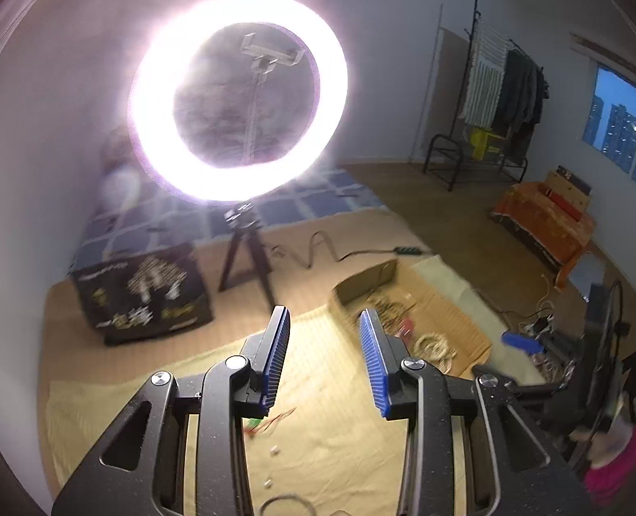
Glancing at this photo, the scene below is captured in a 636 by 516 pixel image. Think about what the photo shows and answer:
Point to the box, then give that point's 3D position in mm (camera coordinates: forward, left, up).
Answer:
(467,320), at (380, -260, -112)

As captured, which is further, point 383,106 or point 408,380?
point 383,106

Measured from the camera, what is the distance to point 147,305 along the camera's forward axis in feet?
1.111

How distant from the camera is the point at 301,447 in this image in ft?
0.897

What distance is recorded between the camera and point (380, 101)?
5.249 feet

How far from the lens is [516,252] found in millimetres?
1220

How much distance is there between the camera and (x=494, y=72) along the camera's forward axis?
4.001 feet

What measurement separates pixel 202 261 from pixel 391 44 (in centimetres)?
187.6

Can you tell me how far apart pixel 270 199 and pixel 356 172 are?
118.2cm

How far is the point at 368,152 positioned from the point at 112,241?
1.837 meters

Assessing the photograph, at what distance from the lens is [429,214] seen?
1.420 meters

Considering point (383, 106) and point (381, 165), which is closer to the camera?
point (383, 106)

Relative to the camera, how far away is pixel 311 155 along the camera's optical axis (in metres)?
0.340

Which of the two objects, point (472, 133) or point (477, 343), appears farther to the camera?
point (472, 133)

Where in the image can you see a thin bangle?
[286,510]

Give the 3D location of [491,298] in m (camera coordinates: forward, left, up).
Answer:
(0.931, -0.770, -0.186)

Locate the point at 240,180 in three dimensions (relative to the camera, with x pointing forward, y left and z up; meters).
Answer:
(0.301, 0.099, 0.098)

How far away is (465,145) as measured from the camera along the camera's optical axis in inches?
66.19

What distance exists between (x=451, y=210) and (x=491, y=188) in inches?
36.98
